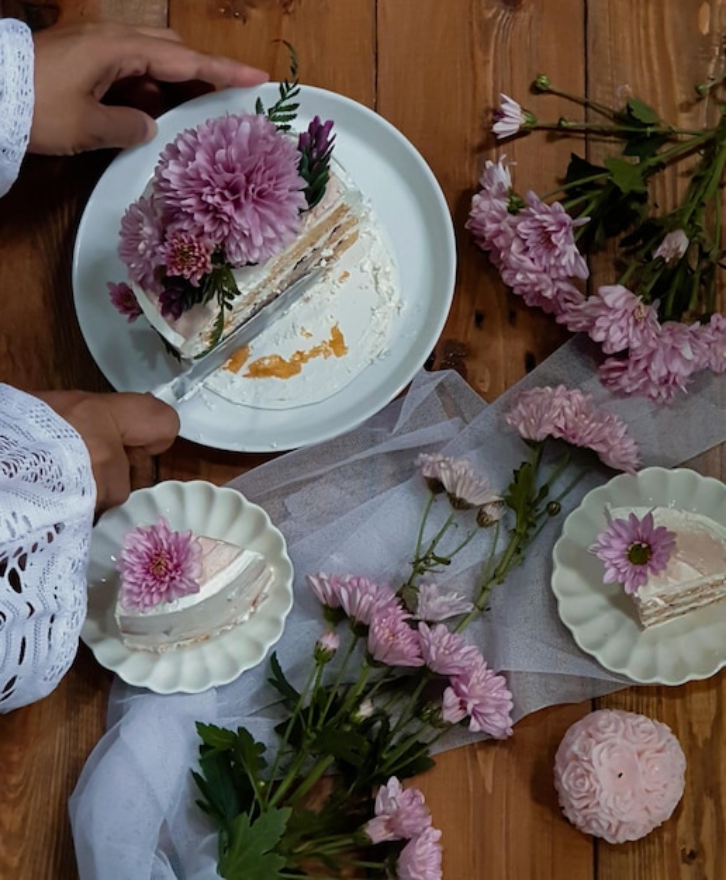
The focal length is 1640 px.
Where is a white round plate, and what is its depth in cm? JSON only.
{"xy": [403, 229], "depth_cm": 116.9}
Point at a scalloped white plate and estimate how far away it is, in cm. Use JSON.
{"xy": [213, 651], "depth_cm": 112.5}
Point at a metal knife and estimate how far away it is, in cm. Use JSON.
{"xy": [234, 342], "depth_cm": 114.6}
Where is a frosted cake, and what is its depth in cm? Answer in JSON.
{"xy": [185, 588], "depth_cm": 108.0}
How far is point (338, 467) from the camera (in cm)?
117.3
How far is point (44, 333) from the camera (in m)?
1.177
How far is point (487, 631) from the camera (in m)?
1.143
